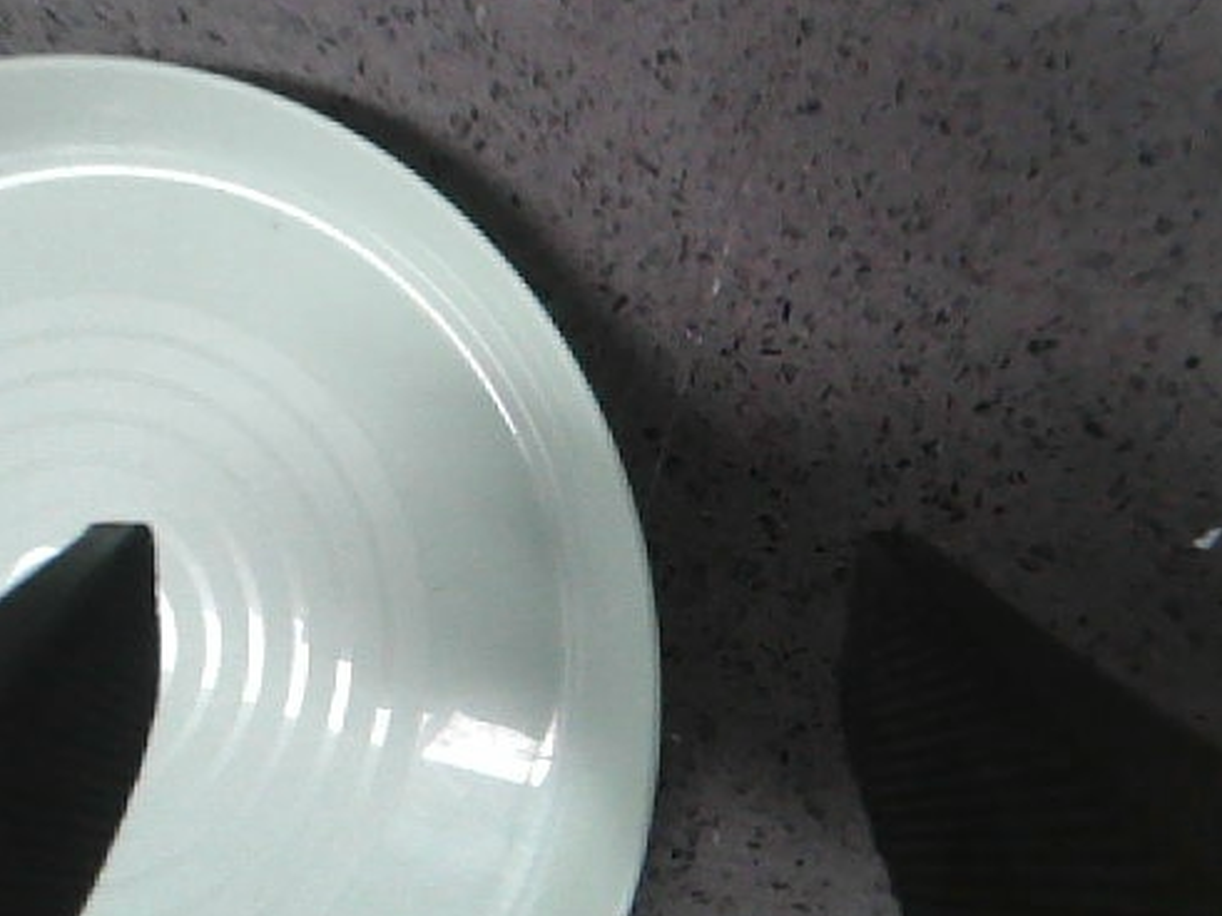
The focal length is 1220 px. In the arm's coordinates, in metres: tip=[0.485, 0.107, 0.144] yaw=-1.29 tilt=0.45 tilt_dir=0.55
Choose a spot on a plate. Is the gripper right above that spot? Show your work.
Plate: at (41, 297)
Where the gripper would land: (557, 528)
Gap right in the picture ≈ -0.089 m
Gap up in the picture ≈ 0.036 m
Picture right, in the arm's axes = (cos(yaw), sin(yaw)) = (cos(-1.29), sin(-1.29)) = (0.277, -0.961)
Picture up, in the arm's axes = (-sin(yaw), cos(yaw)) = (0.961, 0.277)
Move = gap right × picture right + gap up × picture up = -0.089 × (0.277, -0.961) + 0.036 × (0.961, 0.277) = (0.010, 0.096) m
New position = tip + move = (0.485, 0.107) + (0.010, 0.096) = (0.495, 0.203) m
Length of the move = √(0.010² + 0.096²) = 0.097 m
Lined up (within 0.02 m)? 0.097 ≥ 0.02, so no
